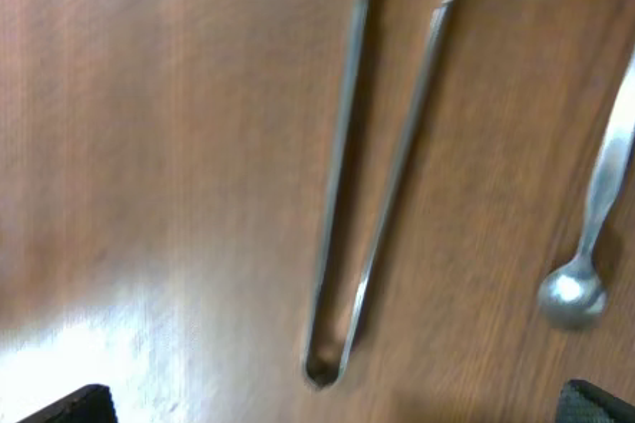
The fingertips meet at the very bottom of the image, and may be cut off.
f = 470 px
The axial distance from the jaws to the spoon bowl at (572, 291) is 11.1 centimeters.
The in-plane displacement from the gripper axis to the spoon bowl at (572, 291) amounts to 10.8 centimeters right and 4.2 centimeters down.
